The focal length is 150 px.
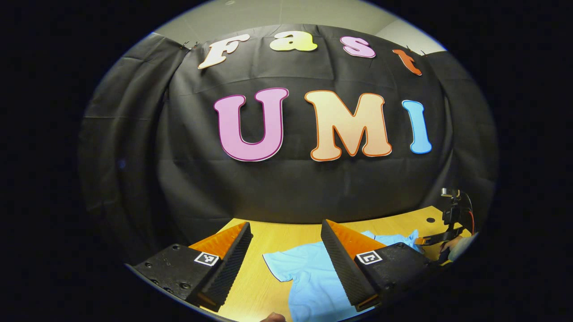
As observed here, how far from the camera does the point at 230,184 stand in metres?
0.540

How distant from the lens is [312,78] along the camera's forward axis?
0.476 metres

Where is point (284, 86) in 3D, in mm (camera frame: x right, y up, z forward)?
(-9, 335, 481)

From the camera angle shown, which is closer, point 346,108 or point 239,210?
point 346,108

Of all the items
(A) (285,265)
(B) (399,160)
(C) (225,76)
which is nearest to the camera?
(A) (285,265)

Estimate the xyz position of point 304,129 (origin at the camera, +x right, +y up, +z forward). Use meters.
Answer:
(0.062, 0.132, 0.484)

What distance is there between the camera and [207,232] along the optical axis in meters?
0.557

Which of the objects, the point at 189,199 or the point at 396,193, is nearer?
the point at 396,193

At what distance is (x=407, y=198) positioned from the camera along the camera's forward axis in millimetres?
452

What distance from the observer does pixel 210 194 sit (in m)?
0.558

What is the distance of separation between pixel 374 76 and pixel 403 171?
500mm

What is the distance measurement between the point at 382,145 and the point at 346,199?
278 millimetres

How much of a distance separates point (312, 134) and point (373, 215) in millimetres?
468

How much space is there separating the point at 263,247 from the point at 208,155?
45.4 centimetres

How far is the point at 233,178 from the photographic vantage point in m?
0.533

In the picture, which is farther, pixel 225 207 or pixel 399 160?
pixel 225 207

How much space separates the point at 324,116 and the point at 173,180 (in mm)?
754

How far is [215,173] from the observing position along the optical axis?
54.0 cm

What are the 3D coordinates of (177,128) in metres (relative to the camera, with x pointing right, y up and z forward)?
(-0.536, 0.197, 0.532)

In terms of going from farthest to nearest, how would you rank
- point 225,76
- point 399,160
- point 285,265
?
1. point 225,76
2. point 399,160
3. point 285,265

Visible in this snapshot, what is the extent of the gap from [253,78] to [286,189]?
0.541 metres

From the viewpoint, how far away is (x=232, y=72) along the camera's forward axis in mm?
508

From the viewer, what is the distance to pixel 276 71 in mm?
489
